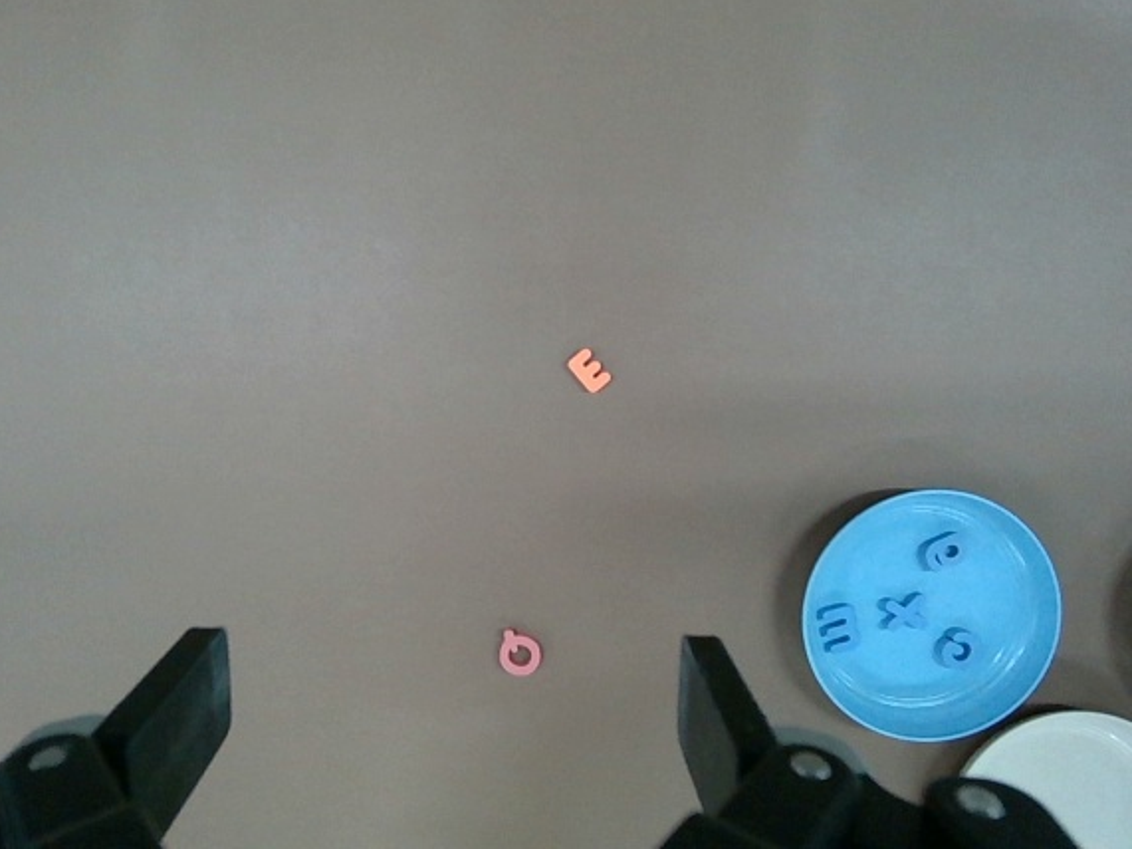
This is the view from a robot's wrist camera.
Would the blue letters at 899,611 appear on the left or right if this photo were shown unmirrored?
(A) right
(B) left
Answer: (A)
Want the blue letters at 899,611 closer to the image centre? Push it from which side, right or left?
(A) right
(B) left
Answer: (A)
